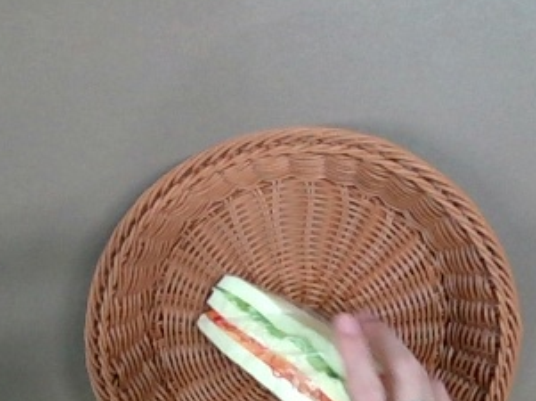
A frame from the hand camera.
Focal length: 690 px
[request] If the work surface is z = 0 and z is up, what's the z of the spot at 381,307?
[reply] about 1.8 cm
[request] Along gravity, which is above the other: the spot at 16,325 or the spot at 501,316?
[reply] the spot at 501,316
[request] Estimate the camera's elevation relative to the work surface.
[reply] about 49.5 cm
